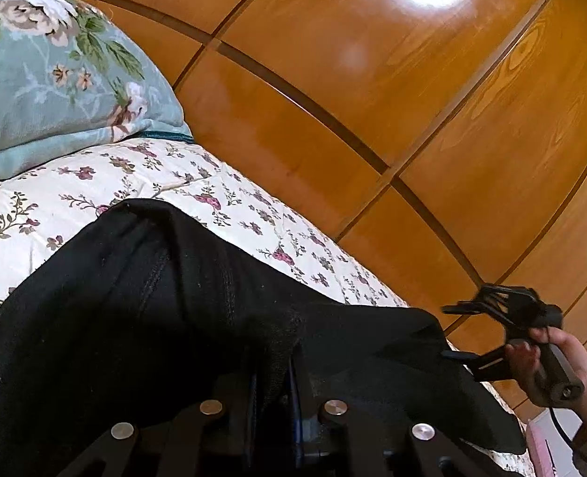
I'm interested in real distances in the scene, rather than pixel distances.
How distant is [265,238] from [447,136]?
15.19 inches

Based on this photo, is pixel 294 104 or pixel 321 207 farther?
pixel 321 207

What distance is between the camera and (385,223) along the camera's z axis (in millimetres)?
508

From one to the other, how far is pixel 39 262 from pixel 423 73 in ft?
1.78

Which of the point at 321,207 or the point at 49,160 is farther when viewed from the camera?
the point at 321,207

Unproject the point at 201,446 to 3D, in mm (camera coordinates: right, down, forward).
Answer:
(-22, 51, 55)

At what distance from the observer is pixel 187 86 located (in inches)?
16.11

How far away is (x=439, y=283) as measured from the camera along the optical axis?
1.826 ft

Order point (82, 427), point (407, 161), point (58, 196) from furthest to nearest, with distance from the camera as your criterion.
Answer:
point (407, 161) > point (58, 196) > point (82, 427)

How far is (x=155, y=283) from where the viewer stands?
131mm

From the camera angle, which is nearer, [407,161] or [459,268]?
[407,161]

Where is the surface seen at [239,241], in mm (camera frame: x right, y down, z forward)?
(-47, 3, 247)

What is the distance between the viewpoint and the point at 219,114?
43.2cm

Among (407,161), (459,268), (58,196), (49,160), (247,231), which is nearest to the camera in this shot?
(58,196)

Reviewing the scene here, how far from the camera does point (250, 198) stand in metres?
0.35

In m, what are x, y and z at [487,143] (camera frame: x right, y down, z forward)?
(0.371, -0.191, 0.438)

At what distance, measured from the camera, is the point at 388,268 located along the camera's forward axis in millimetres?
543

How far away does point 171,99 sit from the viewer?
14.02 inches

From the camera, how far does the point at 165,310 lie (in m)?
0.13

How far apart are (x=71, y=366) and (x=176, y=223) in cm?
9.8

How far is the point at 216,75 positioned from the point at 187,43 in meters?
0.08

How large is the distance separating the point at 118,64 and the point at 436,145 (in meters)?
0.49

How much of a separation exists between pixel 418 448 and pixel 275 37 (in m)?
0.50
